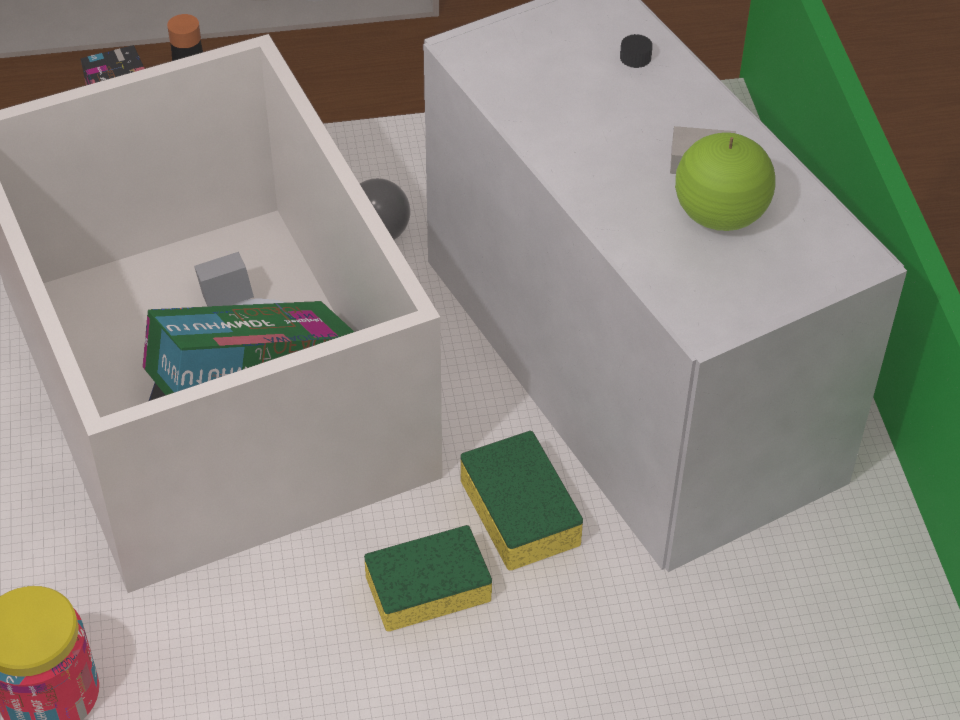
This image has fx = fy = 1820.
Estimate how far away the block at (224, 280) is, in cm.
174.4
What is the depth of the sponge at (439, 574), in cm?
157.1
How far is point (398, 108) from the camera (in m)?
3.201
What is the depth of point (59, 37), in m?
3.304
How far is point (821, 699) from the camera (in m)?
1.517
